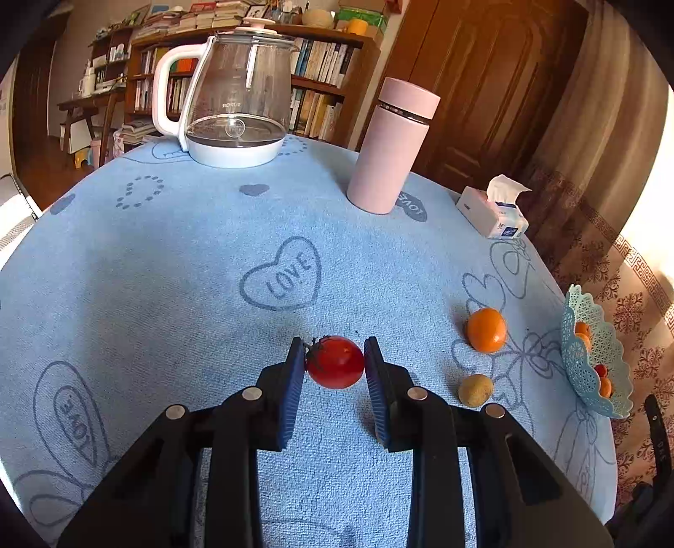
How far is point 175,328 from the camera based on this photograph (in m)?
0.14

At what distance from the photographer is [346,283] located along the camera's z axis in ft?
0.70

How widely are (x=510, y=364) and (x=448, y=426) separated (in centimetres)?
19.7

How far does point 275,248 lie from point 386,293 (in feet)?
0.33

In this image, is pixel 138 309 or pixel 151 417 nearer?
pixel 151 417

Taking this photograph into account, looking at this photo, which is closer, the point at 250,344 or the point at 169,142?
the point at 250,344

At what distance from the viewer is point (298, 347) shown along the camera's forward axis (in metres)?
0.11

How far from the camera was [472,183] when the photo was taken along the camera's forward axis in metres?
1.12

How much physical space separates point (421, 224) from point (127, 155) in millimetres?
419

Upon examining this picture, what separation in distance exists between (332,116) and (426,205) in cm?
83.9

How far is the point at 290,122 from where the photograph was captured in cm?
104.9

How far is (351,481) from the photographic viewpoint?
0.359ft

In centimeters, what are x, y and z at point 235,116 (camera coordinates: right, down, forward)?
(-12.2, -19.8, 25.7)

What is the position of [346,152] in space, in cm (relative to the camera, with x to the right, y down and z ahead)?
(2.2, -22.4, 42.6)

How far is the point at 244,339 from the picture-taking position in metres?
0.15

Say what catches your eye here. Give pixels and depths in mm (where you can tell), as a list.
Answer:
- blue table (169, 261): 170 mm
- tissue pack (493, 211): 348 mm
- orange (485, 330): 188 mm
- green basket (589, 371)
- pink bottle (392, 148): 251 mm
- small red tomato (335, 361): 117 mm

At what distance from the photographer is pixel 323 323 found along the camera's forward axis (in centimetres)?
18.0

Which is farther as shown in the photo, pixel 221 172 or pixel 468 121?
pixel 468 121
